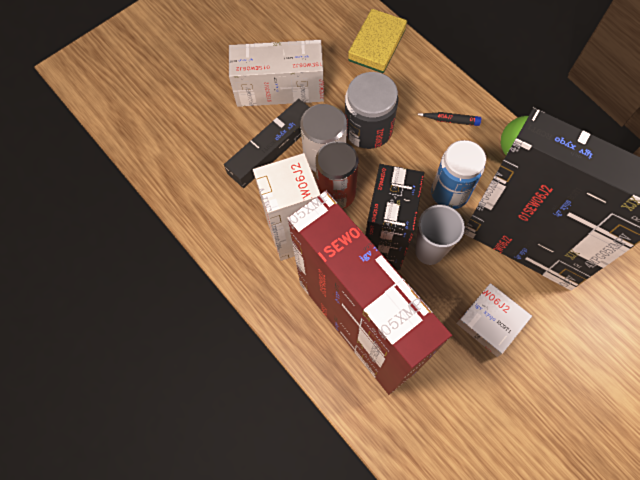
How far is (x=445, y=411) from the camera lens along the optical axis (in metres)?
0.850

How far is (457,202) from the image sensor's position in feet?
3.069

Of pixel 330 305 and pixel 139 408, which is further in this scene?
pixel 139 408

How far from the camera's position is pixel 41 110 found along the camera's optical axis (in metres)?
2.142

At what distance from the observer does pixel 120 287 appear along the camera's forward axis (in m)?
1.886

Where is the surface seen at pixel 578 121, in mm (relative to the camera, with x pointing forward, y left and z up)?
(2075, -940, 431)

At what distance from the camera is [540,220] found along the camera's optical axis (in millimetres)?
789

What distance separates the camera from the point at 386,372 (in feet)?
2.469

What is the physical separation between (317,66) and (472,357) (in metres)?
0.540

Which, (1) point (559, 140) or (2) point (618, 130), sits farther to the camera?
(2) point (618, 130)

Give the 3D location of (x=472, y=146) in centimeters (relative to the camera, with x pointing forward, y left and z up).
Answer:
(86.7, -23.2, 14.2)

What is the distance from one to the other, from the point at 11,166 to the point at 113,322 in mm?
726

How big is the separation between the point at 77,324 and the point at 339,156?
4.367 feet

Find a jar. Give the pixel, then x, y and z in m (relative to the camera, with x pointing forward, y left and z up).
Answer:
(370, 109), at (0.910, -0.081, 0.208)

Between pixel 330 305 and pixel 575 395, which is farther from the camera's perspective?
pixel 575 395

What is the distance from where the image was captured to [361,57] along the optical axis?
105.4cm

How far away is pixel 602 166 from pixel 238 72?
0.593 metres

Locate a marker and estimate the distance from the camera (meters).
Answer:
[453, 118], 1.014 meters

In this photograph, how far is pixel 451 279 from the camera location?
3.030 feet
